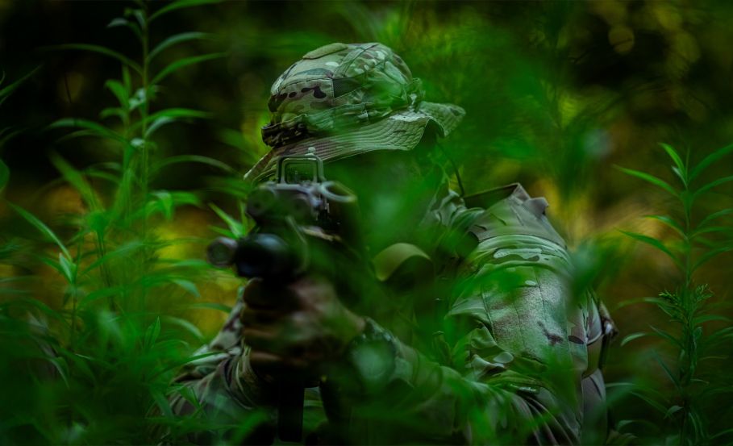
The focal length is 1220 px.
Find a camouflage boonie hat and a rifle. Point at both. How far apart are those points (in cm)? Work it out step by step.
Camouflage boonie hat: pixel (347, 107), depth ≈ 170.2 cm
Rifle: pixel (296, 247), depth ≈ 121.5 cm
Gap in the image plane ≈ 18.9 cm
Depth gap = 170.2 - 121.5 = 48.7 cm
Straight-line distance = sqrt(gap in the image plane^2 + depth gap^2) = sqrt(18.9^2 + 48.7^2) = 52.2 cm
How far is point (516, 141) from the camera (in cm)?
122.2
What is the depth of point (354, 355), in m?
1.261
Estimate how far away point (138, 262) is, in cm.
179.2
